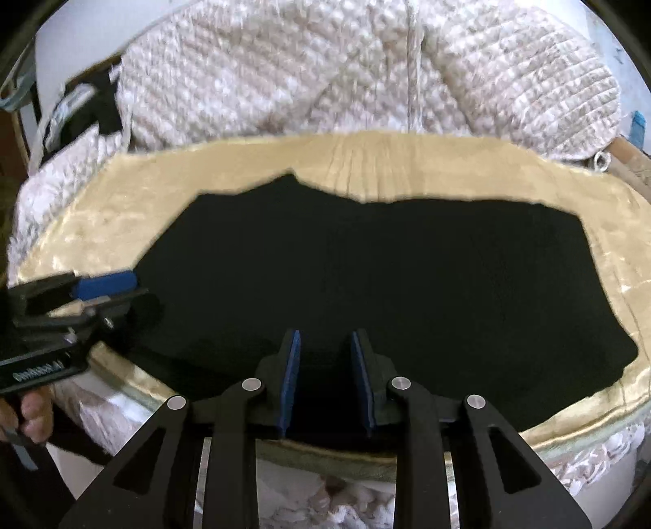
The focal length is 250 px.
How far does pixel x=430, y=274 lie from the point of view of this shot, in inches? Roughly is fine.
6 in.
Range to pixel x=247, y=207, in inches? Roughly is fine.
9 in.
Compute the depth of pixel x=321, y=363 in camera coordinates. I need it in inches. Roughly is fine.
5 in.
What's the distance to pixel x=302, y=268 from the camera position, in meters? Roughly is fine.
0.17 m.
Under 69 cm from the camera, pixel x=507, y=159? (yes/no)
Yes.
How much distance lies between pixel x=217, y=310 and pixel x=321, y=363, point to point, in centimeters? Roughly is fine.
7 cm.
